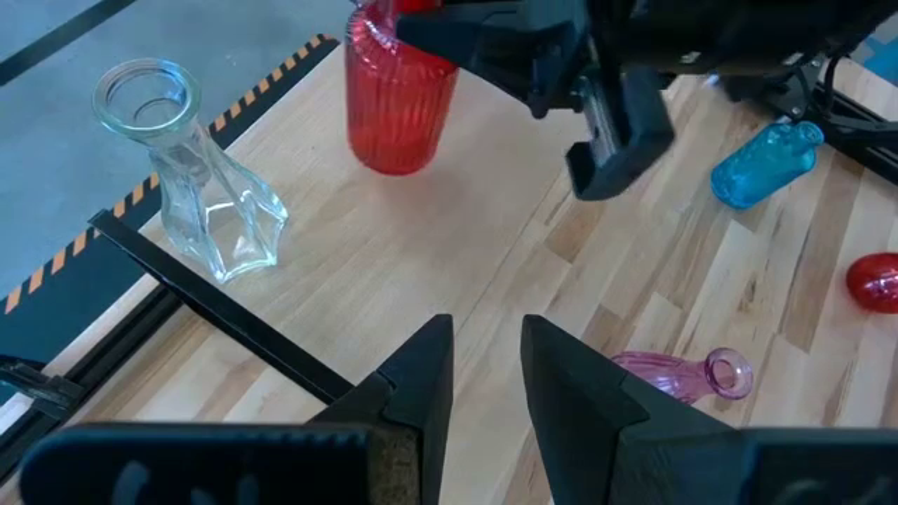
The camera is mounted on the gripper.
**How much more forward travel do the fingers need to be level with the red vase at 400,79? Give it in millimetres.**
139 mm

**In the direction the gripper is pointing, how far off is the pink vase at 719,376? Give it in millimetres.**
163 mm

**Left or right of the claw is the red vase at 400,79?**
Left

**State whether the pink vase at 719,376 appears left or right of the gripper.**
Right

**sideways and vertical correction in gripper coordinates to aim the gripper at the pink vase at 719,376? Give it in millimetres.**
Right 170 mm; down 125 mm

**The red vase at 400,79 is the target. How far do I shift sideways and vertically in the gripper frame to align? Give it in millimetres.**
Left 35 mm; up 61 mm

